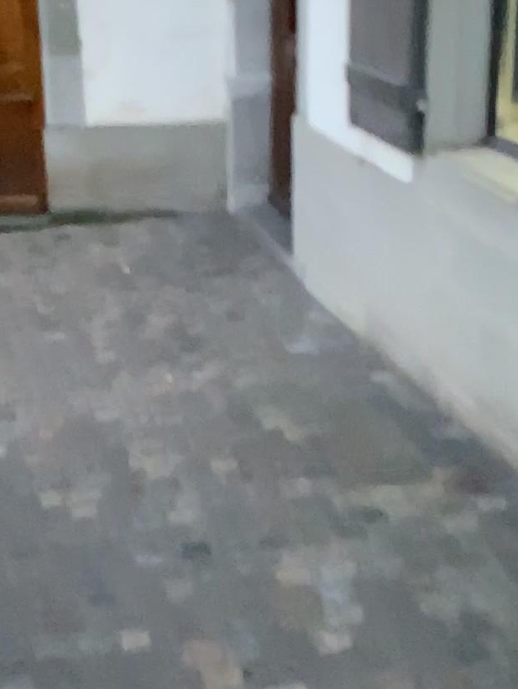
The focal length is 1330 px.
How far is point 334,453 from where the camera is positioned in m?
3.87

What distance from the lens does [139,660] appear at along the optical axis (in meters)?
2.77

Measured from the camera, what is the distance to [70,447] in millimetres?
3997

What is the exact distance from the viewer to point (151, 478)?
12.3 ft

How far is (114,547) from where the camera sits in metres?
3.31

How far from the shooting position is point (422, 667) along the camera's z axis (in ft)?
8.87

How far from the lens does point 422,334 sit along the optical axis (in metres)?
4.30
